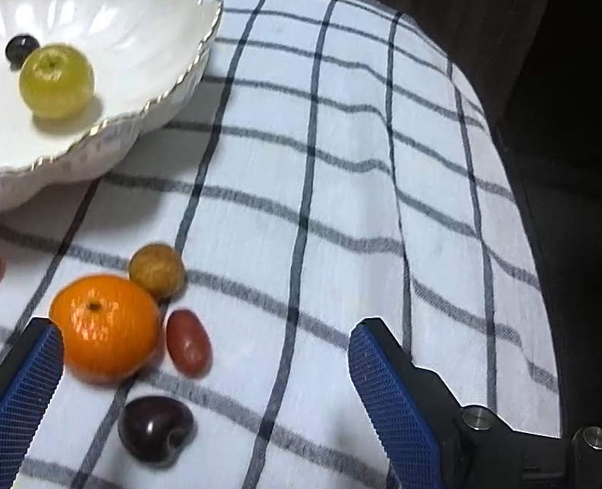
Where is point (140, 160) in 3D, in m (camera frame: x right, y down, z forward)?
(-0.094, -0.049, 0.256)

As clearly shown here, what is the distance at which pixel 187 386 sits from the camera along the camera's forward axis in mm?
186

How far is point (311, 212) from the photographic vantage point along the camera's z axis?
24.7cm

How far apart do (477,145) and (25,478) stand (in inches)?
12.45

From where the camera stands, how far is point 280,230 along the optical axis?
23.8cm

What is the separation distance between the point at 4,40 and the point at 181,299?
0.933ft

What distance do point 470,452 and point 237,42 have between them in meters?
0.343

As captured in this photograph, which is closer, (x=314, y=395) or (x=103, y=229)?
(x=314, y=395)

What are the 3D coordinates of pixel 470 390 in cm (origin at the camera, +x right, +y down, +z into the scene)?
(8.0, 6.7, 19.4)

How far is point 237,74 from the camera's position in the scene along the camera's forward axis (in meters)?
0.316

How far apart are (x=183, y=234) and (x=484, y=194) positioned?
18.1 centimetres

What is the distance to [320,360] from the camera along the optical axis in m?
0.200

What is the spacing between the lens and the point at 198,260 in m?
0.223

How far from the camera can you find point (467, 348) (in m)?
0.207

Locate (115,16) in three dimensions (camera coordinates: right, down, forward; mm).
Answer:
(-144, -183, 315)

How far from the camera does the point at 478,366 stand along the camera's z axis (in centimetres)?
20.1

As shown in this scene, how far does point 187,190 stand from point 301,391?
0.414 feet

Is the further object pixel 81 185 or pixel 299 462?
pixel 81 185

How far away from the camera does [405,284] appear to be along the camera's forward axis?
20.9 centimetres

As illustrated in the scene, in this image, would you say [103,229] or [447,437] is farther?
[103,229]

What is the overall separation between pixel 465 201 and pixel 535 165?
1.839ft

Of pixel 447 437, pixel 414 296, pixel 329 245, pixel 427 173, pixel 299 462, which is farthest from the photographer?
pixel 427 173

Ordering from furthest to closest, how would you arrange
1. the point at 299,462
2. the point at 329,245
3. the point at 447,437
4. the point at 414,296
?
the point at 329,245, the point at 414,296, the point at 299,462, the point at 447,437
